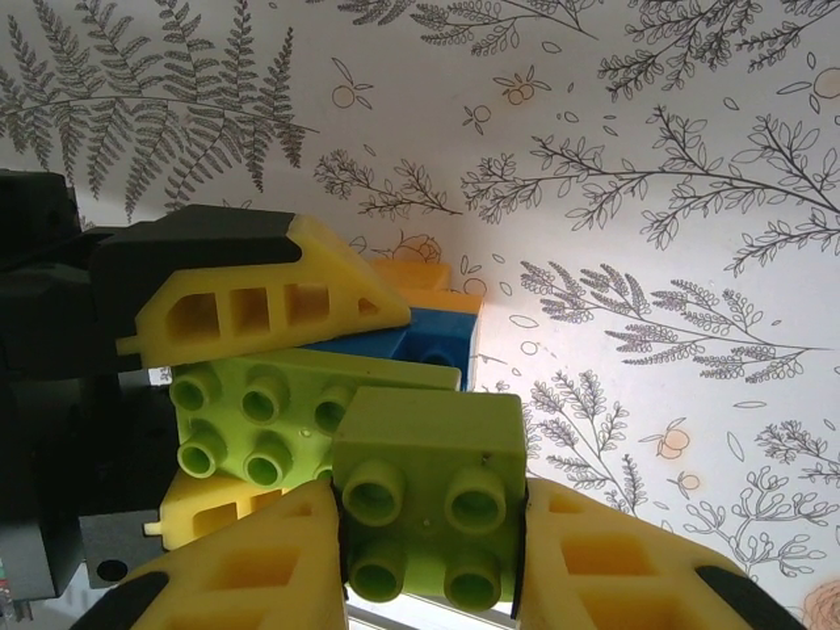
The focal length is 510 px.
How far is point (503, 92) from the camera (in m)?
0.178
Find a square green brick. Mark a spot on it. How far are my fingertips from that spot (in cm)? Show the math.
Where the fingertips would meet: pixel (430, 509), depth ≈ 9.3 cm
Square green brick: pixel (427, 462), depth ≈ 8.2 cm
Ahead = object depth - fingertip depth = 8.2 - 9.3 = -1.1 cm
Right of the fingertips ≈ -0.1 cm
Down from the fingertips ≈ -1.2 cm
Total distance = √(ahead² + right² + down²) = √((-1.1)² + (-0.1)² + (-1.2)²) = 1.6 cm
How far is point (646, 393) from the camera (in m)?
0.200
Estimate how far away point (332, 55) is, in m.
0.187
